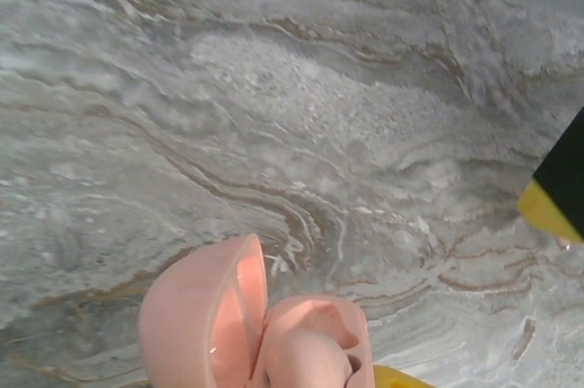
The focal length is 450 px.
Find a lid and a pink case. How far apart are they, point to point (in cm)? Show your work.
Lid: at (202, 309), depth ≈ 6.3 cm
Pink case: at (315, 345), depth ≈ 6.6 cm
Difference across the image ≈ 1.7 cm
Depth difference = 6.6 - 6.3 = 0.3 cm
Distance = √(difference across the image² + depth difference²) = √(1.7² + 0.3²) = 1.7 cm
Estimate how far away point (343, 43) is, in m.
0.26
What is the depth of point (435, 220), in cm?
22.5
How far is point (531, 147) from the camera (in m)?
0.27
